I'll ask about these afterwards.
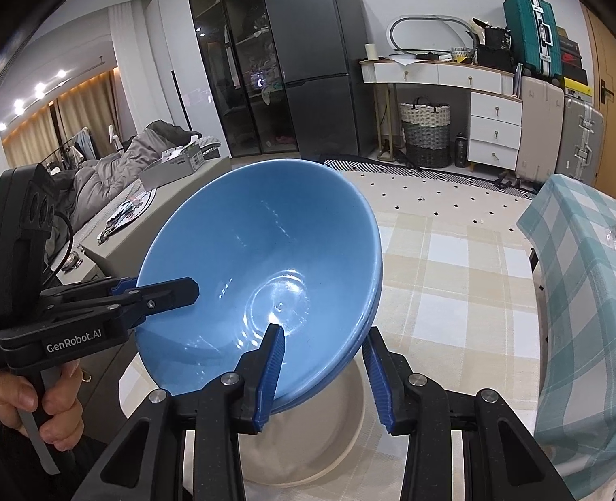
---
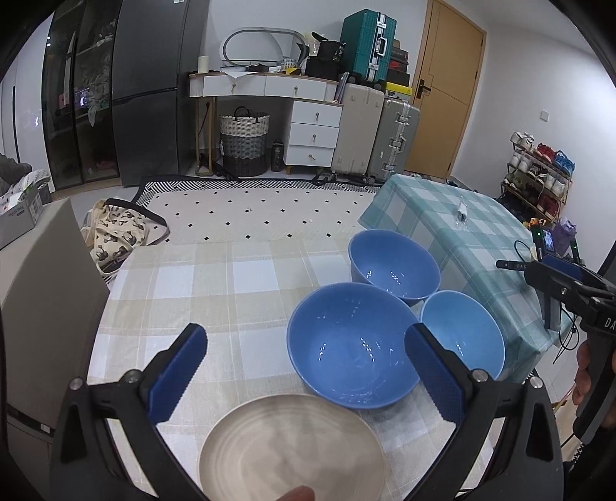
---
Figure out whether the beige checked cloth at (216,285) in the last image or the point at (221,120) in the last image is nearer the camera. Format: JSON {"estimate": "beige checked cloth at (216,285) in the last image"}
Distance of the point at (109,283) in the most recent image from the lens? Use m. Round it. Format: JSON {"estimate_m": 0.7}
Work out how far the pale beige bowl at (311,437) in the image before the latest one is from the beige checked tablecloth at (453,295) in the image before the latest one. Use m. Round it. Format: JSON {"estimate_m": 0.3}
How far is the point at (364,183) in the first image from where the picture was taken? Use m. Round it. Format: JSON {"estimate_m": 1.4}
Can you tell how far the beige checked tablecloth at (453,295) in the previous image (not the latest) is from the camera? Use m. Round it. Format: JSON {"estimate_m": 0.3}
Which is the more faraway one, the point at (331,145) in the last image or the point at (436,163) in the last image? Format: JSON {"estimate": "point at (436,163) in the last image"}
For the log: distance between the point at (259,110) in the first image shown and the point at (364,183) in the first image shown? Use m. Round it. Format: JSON {"estimate_m": 1.2}
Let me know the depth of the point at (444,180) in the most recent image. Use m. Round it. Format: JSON {"estimate_m": 2.5}
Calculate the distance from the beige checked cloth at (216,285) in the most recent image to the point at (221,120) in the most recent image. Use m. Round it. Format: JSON {"estimate_m": 1.4}
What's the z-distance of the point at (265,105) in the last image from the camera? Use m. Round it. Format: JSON {"estimate_m": 1.5}
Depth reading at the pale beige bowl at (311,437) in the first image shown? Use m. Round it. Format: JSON {"estimate_m": 0.2}
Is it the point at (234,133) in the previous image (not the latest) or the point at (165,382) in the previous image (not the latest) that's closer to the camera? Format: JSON {"estimate": "point at (165,382) in the previous image (not the latest)"}
